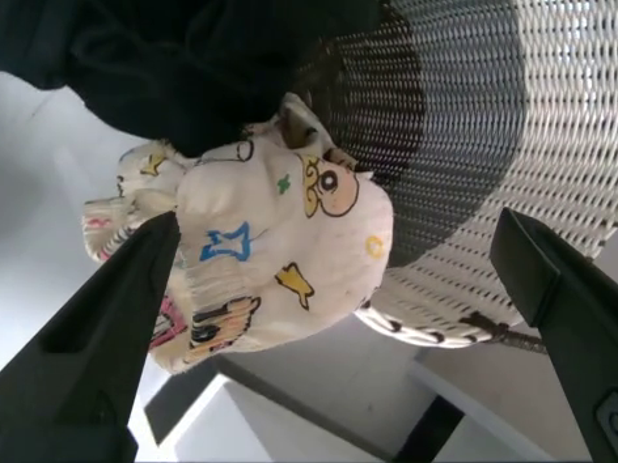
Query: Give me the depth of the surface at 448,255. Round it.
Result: about 0.47 m
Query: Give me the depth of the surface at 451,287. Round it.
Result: about 0.41 m
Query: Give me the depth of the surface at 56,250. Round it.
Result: about 0.58 m
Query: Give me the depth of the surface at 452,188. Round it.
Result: about 0.59 m
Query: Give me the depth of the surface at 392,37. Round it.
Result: about 0.61 m
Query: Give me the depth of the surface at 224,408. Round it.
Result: about 0.64 m
